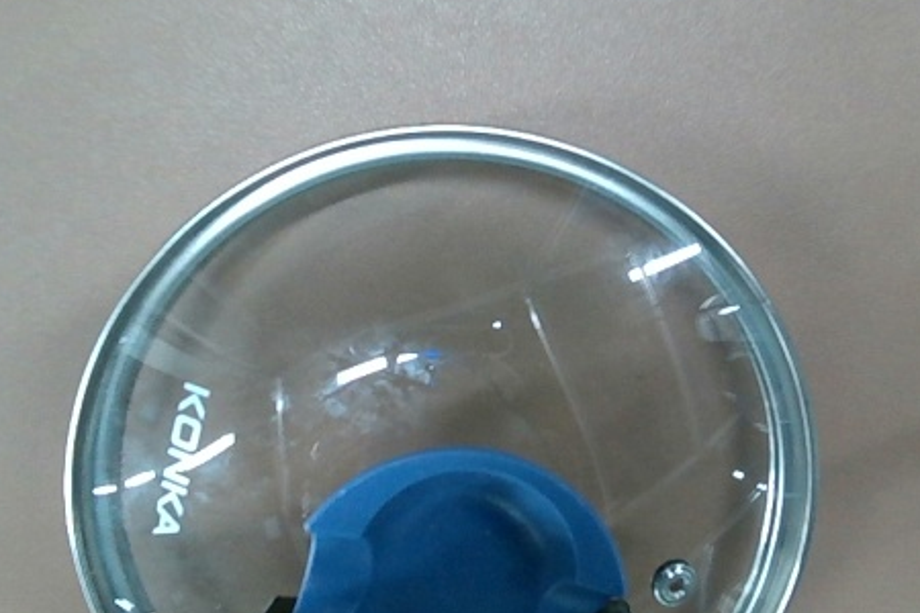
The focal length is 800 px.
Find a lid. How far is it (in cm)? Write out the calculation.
Location: (401, 293)
Edge pixels: (79, 404), (807, 412)
Size in the image = sqrt((807 - 79)**2 + (412 - 404)**2) = 728 px
Real size ~ 16.3 cm
Distance = focal length * real size / size in the image = 800 * 16.3 / 728 = 17.9 cm
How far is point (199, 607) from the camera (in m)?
0.188
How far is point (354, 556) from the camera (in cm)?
13.5
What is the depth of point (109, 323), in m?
0.167
